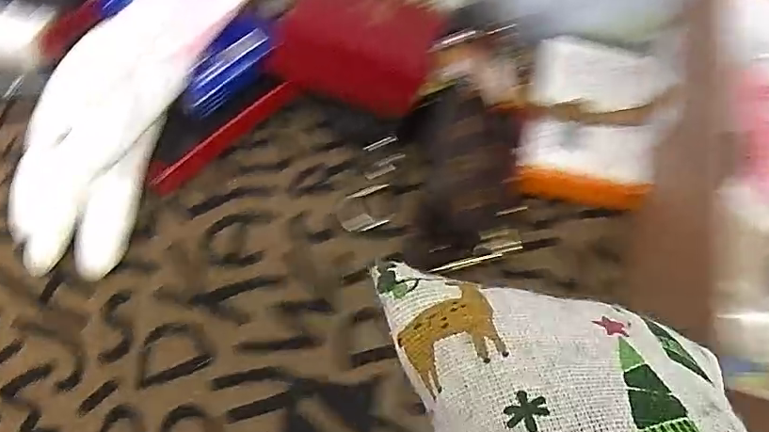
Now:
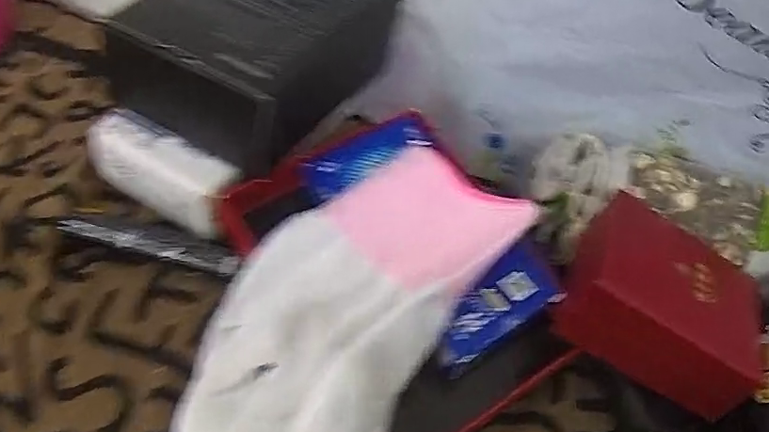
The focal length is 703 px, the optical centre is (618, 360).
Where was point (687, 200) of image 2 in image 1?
out of view
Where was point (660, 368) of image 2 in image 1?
[347, 77]
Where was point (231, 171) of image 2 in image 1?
[49, 19]
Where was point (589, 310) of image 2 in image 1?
[292, 49]
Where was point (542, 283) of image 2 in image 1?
[262, 39]
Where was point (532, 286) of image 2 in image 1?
[254, 42]
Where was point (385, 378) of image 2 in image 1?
[140, 114]
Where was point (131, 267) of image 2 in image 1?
out of view
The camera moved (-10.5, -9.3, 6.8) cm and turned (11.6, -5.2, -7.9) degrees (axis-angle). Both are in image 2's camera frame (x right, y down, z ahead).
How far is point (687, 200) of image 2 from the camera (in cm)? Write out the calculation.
In image 1: out of view, so can't triangulate
Depth by eye ~ 31.5 cm
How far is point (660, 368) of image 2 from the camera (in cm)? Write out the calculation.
In image 1: (347, 77)
Lens distortion: too large to triangulate
Depth by eye ~ 27.5 cm
